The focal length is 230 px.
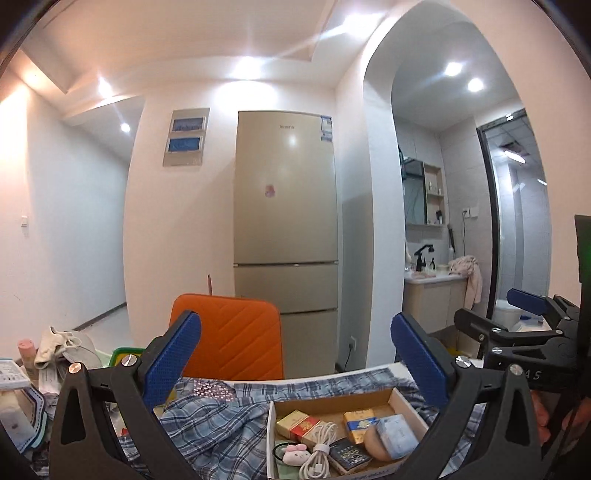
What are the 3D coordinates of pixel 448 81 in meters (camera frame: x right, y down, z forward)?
(1.237, -1.320, 1.121)

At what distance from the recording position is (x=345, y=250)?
1657 millimetres

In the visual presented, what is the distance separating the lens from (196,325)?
10.6 cm

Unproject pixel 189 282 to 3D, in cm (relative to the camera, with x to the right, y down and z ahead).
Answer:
(-73.7, 25.4, 146.4)

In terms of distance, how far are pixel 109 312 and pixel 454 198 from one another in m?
4.62

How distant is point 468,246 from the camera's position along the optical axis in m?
1.66

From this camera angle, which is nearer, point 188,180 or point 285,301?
point 285,301

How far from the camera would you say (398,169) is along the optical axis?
4.257 ft

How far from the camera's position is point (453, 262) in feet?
5.28

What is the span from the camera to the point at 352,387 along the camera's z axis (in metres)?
0.42

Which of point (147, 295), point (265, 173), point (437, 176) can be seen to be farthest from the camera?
point (437, 176)

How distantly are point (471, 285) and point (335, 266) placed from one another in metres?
1.25

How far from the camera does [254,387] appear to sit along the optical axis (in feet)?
1.40

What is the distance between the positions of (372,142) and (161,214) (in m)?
1.52

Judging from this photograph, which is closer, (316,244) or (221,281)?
(316,244)

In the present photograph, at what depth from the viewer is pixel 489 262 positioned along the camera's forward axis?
142.1cm

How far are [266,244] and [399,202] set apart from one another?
866 millimetres
